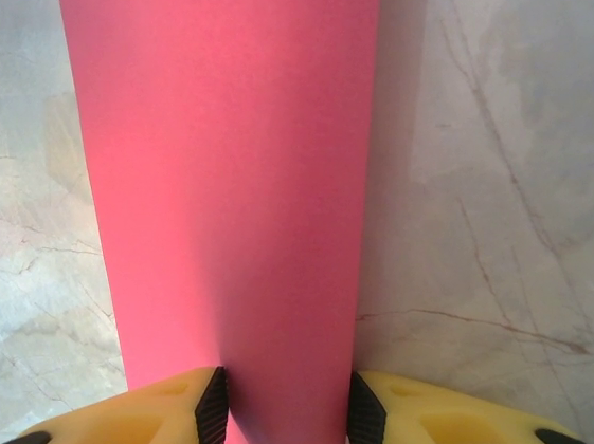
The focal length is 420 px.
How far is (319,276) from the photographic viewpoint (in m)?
0.078

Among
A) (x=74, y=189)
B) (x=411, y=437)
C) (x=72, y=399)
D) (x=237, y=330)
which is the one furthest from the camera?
(x=72, y=399)

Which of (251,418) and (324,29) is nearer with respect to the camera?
(324,29)

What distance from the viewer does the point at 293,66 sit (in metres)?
0.068

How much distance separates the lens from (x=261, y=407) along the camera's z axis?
0.096m

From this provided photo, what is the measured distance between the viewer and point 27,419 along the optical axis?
21.8 cm

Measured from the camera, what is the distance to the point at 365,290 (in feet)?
0.268

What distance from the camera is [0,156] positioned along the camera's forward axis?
0.468 ft

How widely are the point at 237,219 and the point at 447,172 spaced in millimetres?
40

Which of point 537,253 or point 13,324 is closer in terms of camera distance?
point 537,253

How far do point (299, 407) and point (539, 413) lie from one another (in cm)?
4.6

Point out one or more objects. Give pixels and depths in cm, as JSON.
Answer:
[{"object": "pink sheet", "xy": [226, 166], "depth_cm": 8.2}, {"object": "bench", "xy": [501, 187], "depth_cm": 6.4}]

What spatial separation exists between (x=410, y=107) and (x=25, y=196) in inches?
5.34

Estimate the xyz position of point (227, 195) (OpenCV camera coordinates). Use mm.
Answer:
(-14, -5, 84)

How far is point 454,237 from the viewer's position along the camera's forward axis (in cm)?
7.0

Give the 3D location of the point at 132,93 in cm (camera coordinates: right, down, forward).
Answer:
(-3.7, -2.9, 9.2)

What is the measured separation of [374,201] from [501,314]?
0.028 m

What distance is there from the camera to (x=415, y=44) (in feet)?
0.210
